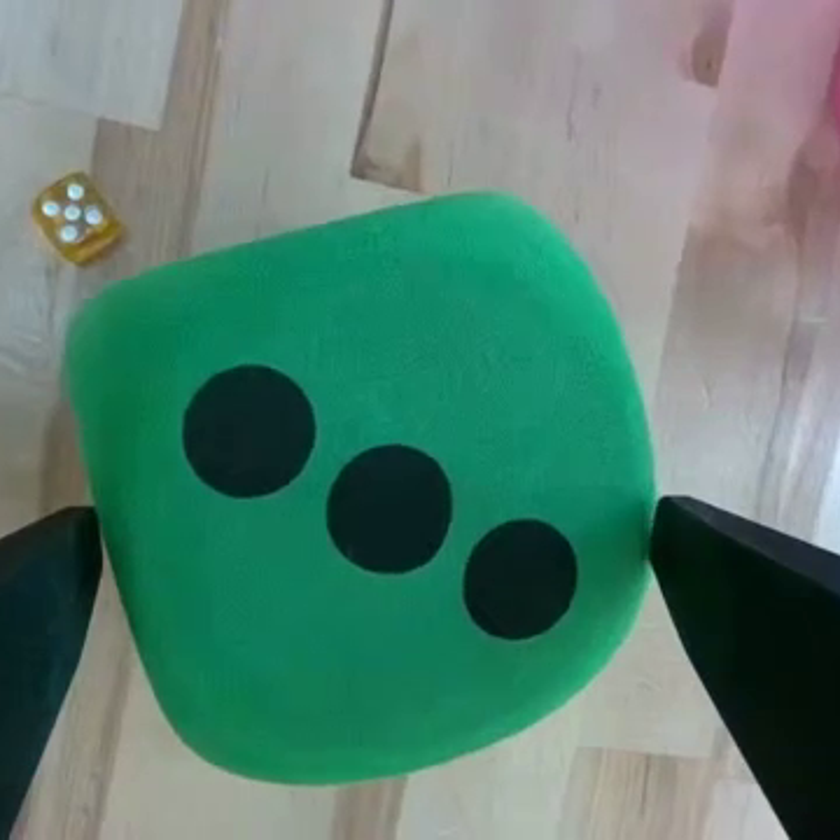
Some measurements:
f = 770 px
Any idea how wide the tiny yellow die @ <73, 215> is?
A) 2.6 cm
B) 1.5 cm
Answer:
B)
